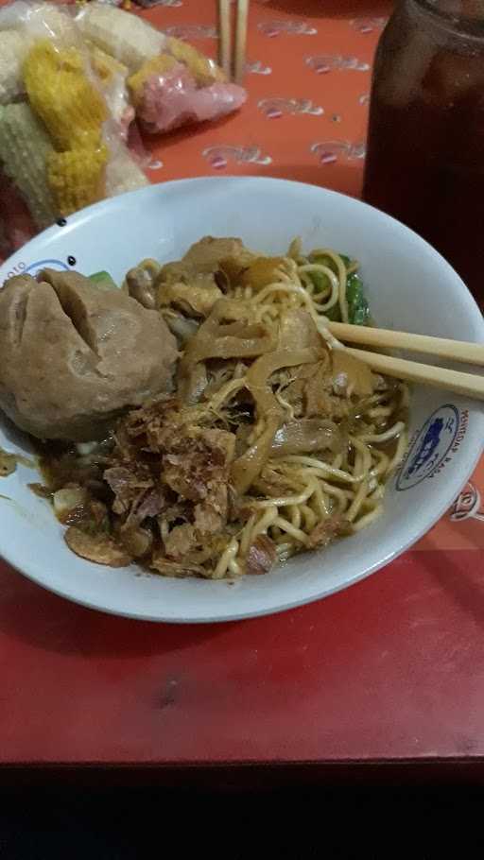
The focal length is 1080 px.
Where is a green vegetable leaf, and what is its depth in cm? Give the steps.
Position in the image: (356, 301)
Edges: (353, 273), (360, 324)
Span in pixels = √((360 - 353)² + (324 - 273)²) = 51 px
True span ≈ 2.3 cm
Distance = focal length · true span / span in pixels = 1080 · 2.3 / 51 = 48.7 cm
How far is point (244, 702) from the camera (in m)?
0.396
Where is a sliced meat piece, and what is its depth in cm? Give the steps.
Position in the image: (96, 548)
Edges: (64, 534), (130, 561)
Span in pixels = √((130 - 64)² + (561 - 534)²) = 71 px
True span ≈ 2.7 cm
Distance = focal length · true span / span in pixels = 1080 · 2.7 / 71 = 41.1 cm
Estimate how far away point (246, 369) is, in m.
0.437
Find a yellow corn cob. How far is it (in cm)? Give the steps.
Position in the image: (63, 96)
Edges: (37, 42), (89, 147)
Span in pixels = √((89 - 37)² + (147 - 42)²) = 117 px
True span ≈ 5.5 cm
Distance = focal length · true span / span in pixels = 1080 · 5.5 / 117 = 50.8 cm
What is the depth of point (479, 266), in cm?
48.1
